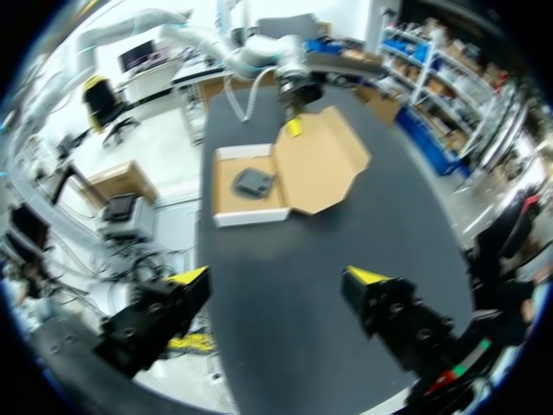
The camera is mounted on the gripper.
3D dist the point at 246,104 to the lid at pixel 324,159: 479 millimeters
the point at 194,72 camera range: 1045 millimeters
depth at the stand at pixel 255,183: 405 millimeters
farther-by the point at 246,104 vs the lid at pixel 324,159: 285 millimeters
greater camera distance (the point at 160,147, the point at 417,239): The point at 160,147
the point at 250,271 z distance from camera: 321 millimeters
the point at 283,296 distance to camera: 299 millimeters
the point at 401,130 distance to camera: 1961 millimeters
